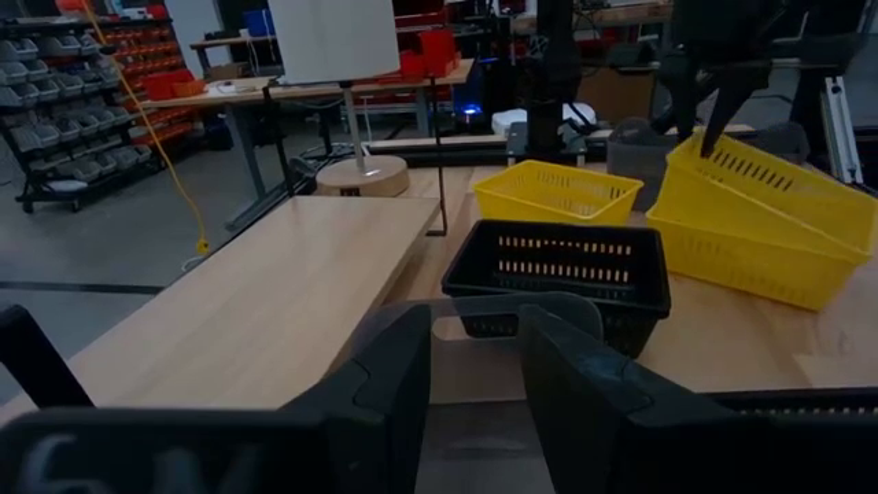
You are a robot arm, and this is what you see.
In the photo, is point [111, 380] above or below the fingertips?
below
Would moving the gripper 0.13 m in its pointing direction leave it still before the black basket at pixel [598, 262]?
yes
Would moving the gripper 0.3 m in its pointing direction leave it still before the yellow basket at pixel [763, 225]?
no
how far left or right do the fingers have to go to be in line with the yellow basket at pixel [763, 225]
right: 0.246 m
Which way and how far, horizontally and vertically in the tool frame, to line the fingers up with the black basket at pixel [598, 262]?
right: 0.128 m, down: 0.089 m
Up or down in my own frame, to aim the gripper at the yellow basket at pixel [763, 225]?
down
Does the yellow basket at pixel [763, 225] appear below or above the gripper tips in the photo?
above
